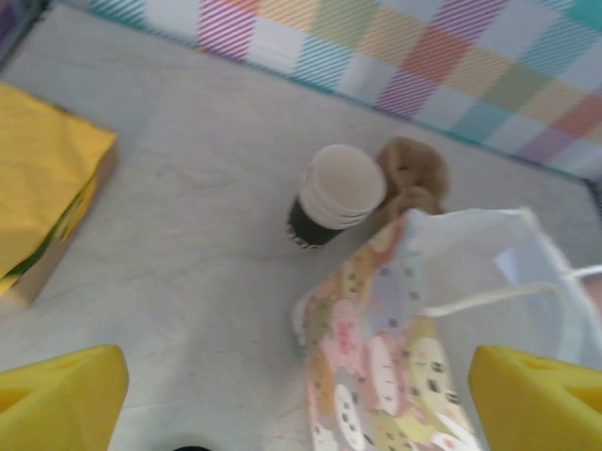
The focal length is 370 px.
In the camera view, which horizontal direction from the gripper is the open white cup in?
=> Right
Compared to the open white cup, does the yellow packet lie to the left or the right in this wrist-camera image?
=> Left
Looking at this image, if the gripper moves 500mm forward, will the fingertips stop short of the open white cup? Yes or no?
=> No
